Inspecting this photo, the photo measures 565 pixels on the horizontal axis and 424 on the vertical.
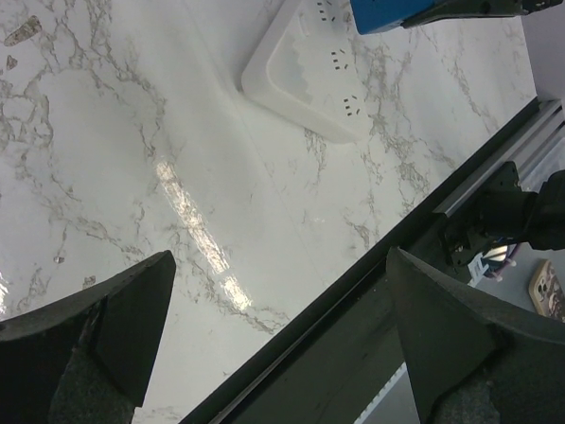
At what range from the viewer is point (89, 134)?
0.835 feet

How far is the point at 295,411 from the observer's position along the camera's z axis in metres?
0.36

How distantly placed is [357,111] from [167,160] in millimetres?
178

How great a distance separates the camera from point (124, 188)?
26.9cm

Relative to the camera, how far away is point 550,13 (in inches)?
23.27

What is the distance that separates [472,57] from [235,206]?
1.330 ft

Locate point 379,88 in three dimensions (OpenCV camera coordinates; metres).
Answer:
(0.106, -0.135, 0.404)

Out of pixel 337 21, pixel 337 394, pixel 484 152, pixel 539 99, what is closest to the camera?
pixel 337 21

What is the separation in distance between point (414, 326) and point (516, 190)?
0.54 meters

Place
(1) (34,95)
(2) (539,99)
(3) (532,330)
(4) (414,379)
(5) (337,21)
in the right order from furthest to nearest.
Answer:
1. (2) (539,99)
2. (5) (337,21)
3. (1) (34,95)
4. (4) (414,379)
5. (3) (532,330)

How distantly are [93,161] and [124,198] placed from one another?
3.3cm

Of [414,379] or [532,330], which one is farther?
[414,379]

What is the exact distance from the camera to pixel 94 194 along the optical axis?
259 millimetres

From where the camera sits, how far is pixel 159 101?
0.915 feet

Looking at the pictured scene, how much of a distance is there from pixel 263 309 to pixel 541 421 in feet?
0.94

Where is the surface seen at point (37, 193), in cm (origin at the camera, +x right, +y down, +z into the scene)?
(-16.0, -1.2, 24.0)

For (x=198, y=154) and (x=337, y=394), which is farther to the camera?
(x=337, y=394)

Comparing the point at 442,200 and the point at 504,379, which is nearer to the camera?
the point at 504,379

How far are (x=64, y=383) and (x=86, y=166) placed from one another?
213mm

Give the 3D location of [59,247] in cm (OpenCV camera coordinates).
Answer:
(-15.1, 2.4, 24.9)

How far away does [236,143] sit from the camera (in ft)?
1.03

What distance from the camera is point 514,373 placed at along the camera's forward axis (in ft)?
0.22

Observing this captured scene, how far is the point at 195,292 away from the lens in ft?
0.99
